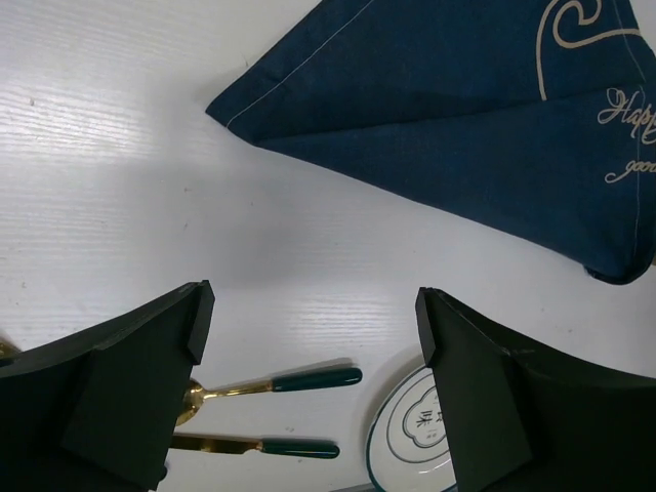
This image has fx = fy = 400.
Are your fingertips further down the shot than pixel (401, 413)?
no

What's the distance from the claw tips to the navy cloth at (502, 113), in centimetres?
29.6

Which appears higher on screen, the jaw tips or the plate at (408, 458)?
the jaw tips

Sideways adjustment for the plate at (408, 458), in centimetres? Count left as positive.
-9.2

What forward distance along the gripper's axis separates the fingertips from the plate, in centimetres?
1.8

